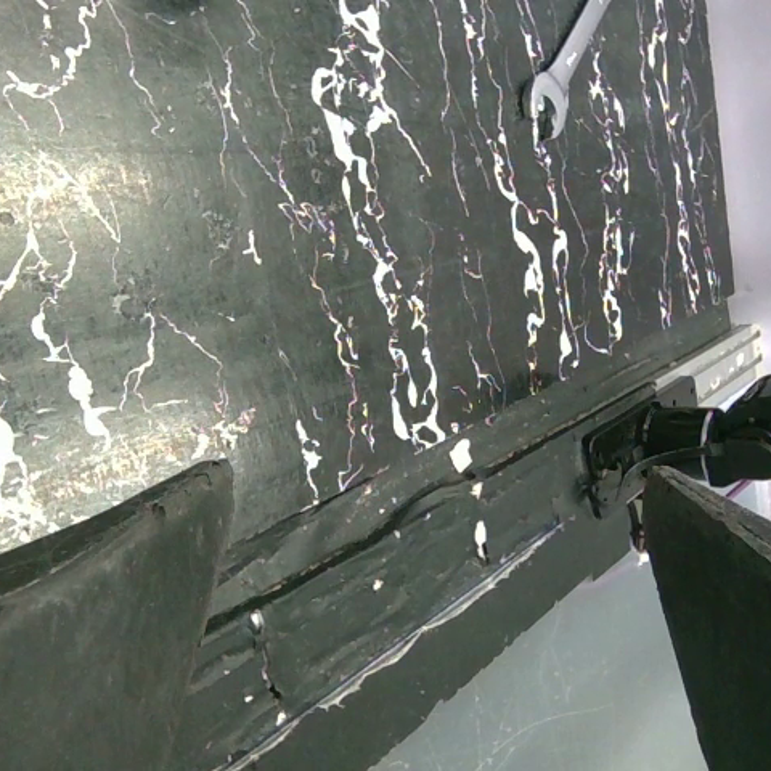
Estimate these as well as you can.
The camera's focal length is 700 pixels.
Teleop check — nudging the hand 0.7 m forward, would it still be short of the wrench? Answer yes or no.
No
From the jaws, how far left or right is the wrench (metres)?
right 0.082
